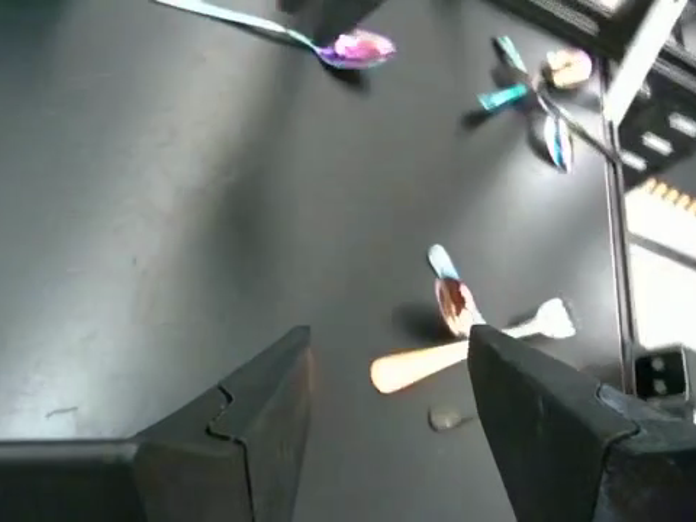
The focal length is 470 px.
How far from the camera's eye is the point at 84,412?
9.58 inches

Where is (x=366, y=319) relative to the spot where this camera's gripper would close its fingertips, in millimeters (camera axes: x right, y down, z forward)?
(2, 20, 212)

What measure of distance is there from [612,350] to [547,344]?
0.225 feet

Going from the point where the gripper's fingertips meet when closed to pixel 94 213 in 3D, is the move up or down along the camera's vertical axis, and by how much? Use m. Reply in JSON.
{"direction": "up", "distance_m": 0.049}

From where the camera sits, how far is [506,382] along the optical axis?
8.6cm

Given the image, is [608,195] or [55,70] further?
[608,195]

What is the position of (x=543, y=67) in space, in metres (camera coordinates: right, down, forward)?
(0.217, -0.216, 0.522)

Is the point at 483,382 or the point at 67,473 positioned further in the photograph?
the point at 483,382

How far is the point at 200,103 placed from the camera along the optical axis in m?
0.347

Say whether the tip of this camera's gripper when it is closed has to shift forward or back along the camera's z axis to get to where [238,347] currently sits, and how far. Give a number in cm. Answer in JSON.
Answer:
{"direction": "forward", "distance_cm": 17.5}

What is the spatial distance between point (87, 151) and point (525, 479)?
0.317 m

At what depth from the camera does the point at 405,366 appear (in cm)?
31.1

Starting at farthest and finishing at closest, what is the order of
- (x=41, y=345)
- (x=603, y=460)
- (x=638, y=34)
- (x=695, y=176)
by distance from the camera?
(x=695, y=176)
(x=638, y=34)
(x=41, y=345)
(x=603, y=460)

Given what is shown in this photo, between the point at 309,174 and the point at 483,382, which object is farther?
the point at 309,174

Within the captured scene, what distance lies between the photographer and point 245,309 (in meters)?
0.295

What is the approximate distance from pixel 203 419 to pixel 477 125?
1.424 ft

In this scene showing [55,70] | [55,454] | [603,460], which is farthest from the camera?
[55,70]

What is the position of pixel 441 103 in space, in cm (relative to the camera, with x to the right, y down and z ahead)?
(8.7, -14.7, 43.9)

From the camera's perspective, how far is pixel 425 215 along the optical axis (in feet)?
1.237

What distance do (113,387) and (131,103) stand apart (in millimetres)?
195

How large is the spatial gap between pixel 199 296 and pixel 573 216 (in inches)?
13.61

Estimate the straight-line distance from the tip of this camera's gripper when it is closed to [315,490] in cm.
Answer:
19.3

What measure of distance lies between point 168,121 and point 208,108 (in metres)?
0.031

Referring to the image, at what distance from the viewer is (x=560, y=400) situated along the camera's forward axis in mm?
69

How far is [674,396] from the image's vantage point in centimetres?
34.1

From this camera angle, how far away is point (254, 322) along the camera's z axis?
0.964 ft

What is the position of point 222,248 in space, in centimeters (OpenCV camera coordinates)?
(-8.2, -0.8, 30.7)
